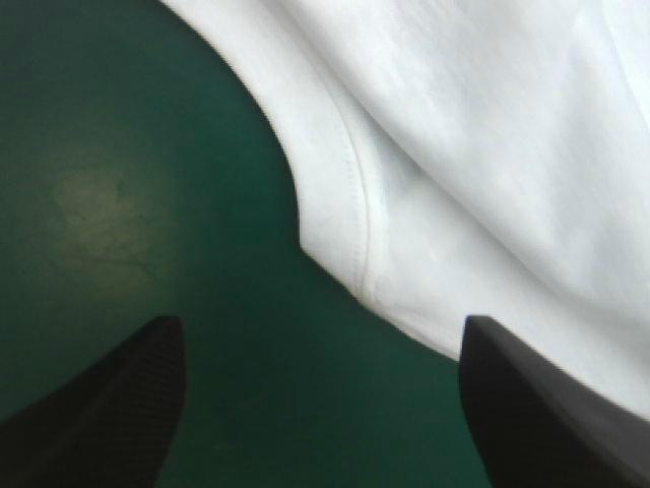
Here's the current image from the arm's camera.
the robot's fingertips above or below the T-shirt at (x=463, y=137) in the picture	Below
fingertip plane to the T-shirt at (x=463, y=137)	2 inches
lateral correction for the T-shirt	Right
